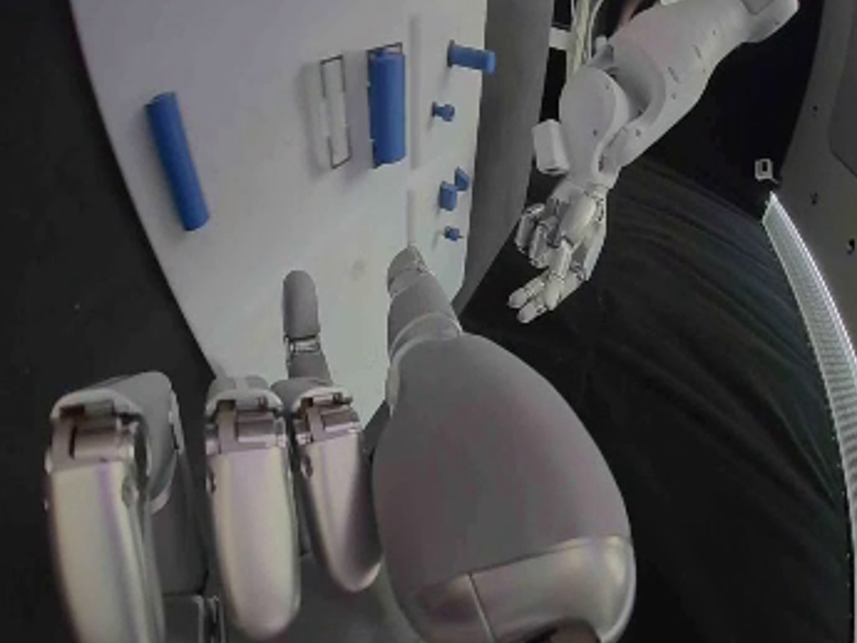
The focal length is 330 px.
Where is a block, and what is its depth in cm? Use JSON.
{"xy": [388, 105], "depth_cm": 19.6}
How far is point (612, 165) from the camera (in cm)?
33.4
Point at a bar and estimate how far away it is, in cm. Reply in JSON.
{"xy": [177, 160], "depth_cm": 11.6}
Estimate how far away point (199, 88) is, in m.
0.12
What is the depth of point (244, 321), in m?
0.20
